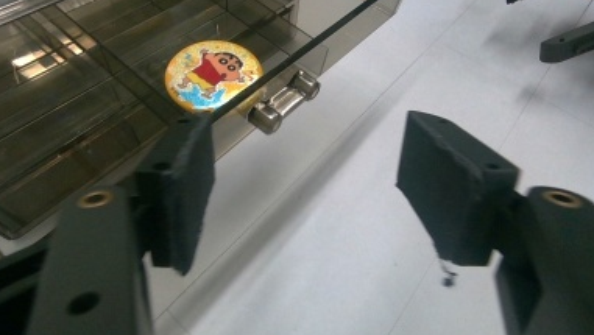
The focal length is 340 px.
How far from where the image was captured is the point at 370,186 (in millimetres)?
217

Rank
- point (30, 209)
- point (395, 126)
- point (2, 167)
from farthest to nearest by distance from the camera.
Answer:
point (395, 126) → point (30, 209) → point (2, 167)

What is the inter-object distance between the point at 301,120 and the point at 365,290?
119 mm

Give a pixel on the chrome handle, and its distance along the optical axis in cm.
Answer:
(284,102), 13.6 cm

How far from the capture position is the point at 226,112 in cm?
10.8

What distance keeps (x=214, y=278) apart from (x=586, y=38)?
30.0cm

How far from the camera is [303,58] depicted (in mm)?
138

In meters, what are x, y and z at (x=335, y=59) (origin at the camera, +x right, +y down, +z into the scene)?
(0.020, -0.055, 0.174)

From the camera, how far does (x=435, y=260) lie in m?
0.20

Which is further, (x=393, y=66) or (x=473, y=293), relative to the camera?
(x=393, y=66)

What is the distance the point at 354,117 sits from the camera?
0.808 feet

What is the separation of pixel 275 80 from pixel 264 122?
1.7cm

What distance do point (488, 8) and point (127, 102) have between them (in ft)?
1.18

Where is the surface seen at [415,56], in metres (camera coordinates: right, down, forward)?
(0.102, -0.095, 0.293)

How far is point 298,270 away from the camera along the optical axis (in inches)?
7.19

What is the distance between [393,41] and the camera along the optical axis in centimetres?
30.1

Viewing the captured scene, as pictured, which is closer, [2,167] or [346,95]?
[2,167]

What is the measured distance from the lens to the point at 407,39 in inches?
11.98
